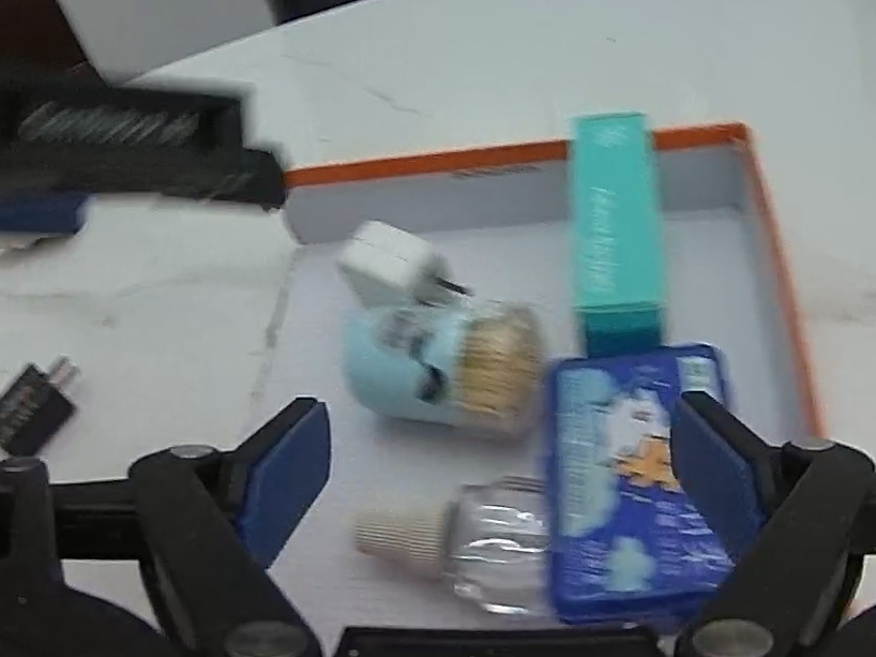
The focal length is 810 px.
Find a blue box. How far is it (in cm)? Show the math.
Pixel: (615, 185)
Edge pixels: (573, 236), (661, 232)
Size in the image = √((661 − 573)² + (236 − 232)²) = 88 px
Real size ≈ 3.1 cm
Depth = focal length × real size / size in the image = 810 × 3.1 / 88 = 28.5 cm
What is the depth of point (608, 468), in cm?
23.0
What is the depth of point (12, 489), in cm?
7.5
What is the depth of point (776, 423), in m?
0.286
